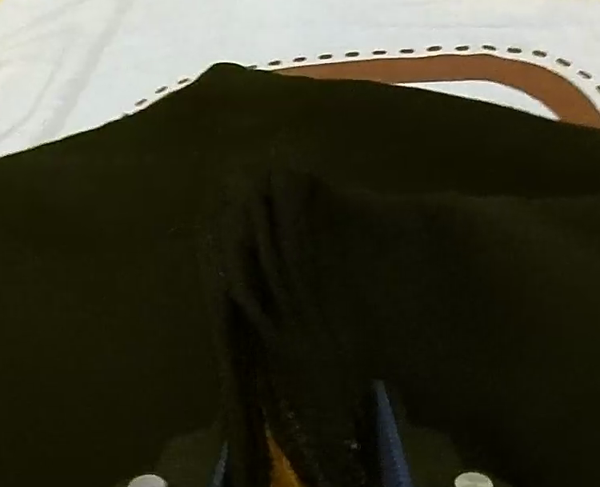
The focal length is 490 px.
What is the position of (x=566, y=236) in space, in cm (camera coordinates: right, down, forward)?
(7.7, -0.3, 12.8)

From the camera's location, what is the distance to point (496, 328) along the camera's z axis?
0.392 feet

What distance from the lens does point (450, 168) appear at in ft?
0.515

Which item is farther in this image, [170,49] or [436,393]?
[170,49]

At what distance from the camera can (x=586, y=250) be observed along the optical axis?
0.125 metres

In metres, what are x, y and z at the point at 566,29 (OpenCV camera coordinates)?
(0.136, -0.113, 0.212)

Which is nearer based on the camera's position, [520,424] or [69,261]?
[520,424]

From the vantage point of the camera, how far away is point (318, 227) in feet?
0.464

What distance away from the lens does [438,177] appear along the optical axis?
0.513ft

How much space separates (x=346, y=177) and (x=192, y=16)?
8.48 inches

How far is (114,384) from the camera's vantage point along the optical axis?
15.1 centimetres

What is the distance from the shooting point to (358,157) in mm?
172

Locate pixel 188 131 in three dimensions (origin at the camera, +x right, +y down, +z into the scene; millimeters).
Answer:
(-48, -49, 208)

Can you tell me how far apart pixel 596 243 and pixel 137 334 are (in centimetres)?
14.9

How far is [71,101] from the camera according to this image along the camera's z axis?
29.9 centimetres

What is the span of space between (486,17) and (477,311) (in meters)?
0.183

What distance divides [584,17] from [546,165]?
5.39 inches

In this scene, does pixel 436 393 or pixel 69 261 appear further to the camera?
pixel 69 261

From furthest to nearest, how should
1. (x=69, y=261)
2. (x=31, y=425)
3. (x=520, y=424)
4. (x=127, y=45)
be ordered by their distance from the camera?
1. (x=127, y=45)
2. (x=69, y=261)
3. (x=31, y=425)
4. (x=520, y=424)

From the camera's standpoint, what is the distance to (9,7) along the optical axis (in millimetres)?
503

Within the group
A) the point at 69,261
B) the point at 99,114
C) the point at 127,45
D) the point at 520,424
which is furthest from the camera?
the point at 127,45

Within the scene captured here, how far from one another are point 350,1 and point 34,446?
275mm

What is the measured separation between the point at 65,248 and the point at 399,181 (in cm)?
13.7
